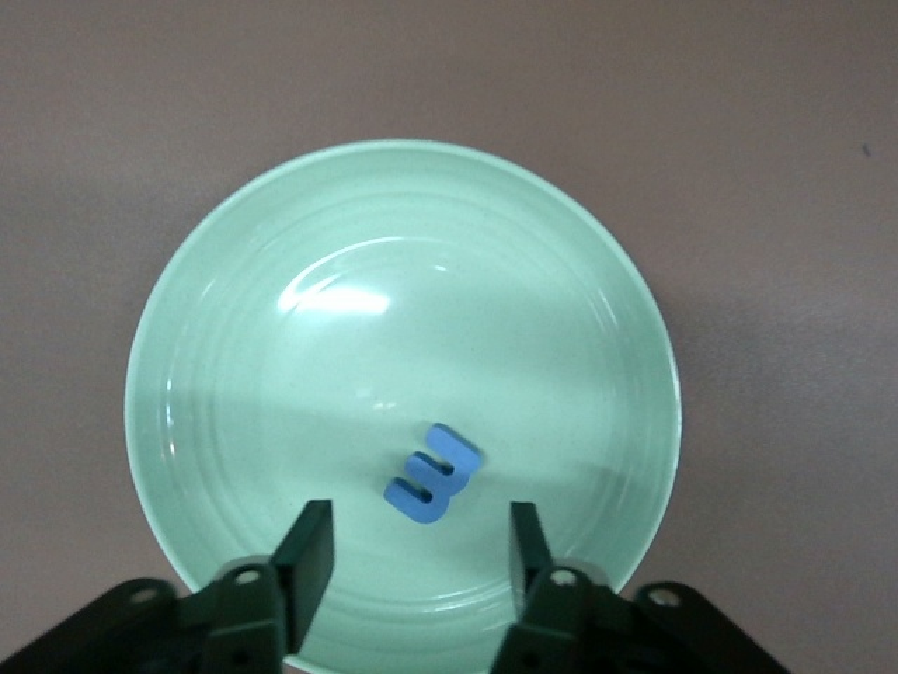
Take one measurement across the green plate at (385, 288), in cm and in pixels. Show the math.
Actual size: about 19.7 cm
Opposite edges: (125, 407), (679, 407)
Size in pixels = 679 - 125 = 554 px
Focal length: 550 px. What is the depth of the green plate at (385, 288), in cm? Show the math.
Depth = focal length * actual size / size in pixels = 550 * 19.7 / 554 = 19.6 cm
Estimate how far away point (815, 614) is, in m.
0.222
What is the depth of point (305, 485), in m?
0.218
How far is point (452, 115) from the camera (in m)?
0.211
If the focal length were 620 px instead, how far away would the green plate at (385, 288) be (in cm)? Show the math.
Depth = focal length * actual size / size in pixels = 620 * 19.7 / 554 = 22.0 cm
